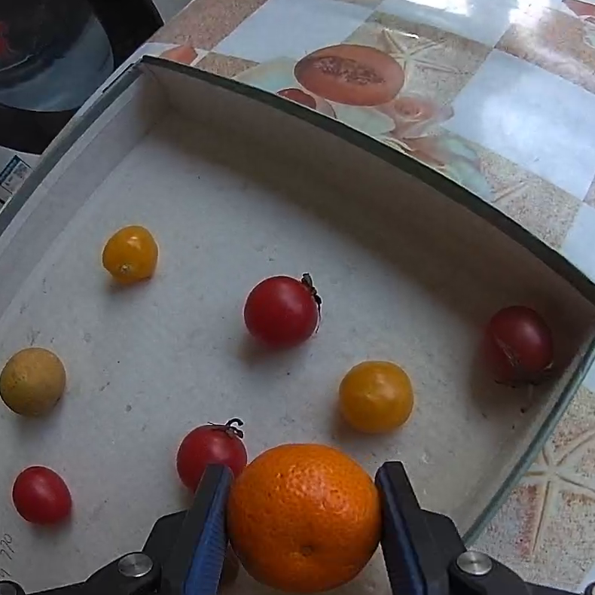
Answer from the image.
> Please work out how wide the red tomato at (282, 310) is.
around 2.3 cm
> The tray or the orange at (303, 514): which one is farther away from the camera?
the tray
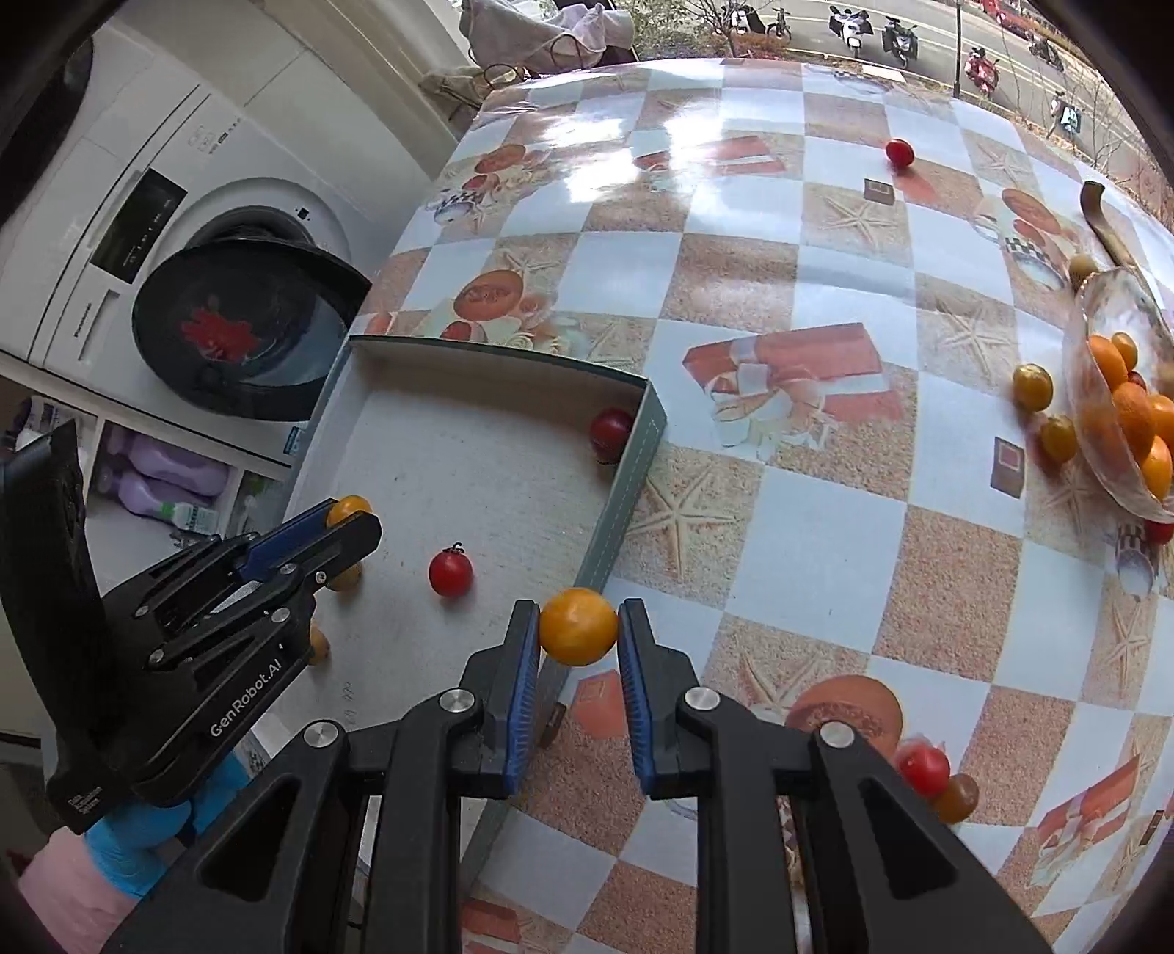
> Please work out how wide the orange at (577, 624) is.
around 2.0 cm
